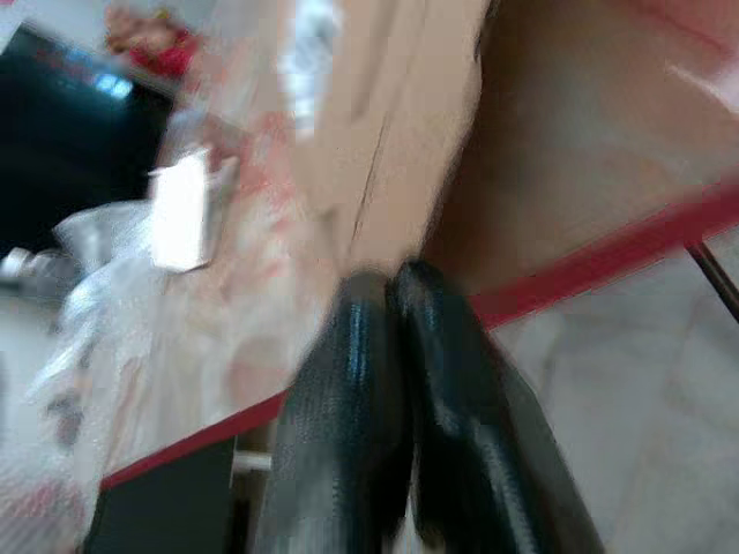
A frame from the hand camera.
Question: Is the camera more than 3.2 cm away from the spot at (443, 299)? Return a boolean.
Answer: true

Question: Work out whether the spot at (554, 210) or the spot at (246, 326) is the more distant one.
Answer: the spot at (246, 326)

Question: How far does the spot at (554, 210) sit from the spot at (443, 299)?
Answer: approx. 3.6 cm

Question: Guess how far the spot at (572, 359) is from the lens.
Answer: approx. 88.7 cm

Question: Tell me the distance from the viewpoint to the spot at (162, 212).
Answer: approx. 37.6 cm

